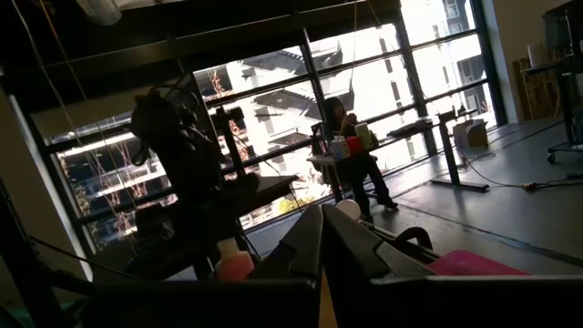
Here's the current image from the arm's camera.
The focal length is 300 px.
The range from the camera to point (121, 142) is 337 cm.
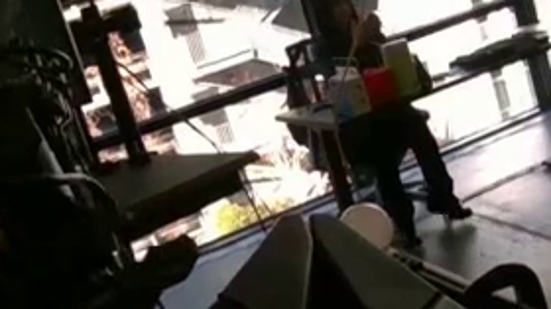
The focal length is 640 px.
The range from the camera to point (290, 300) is 7 cm.
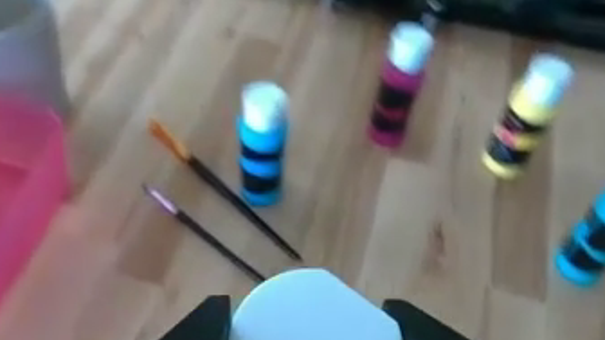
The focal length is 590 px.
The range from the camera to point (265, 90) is 40 cm.
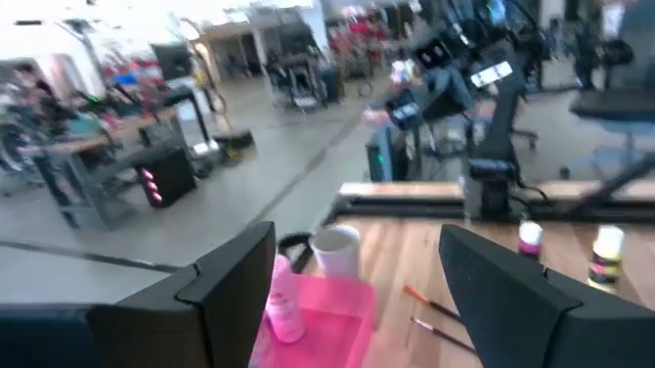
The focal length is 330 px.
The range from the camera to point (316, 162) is 393 cm.
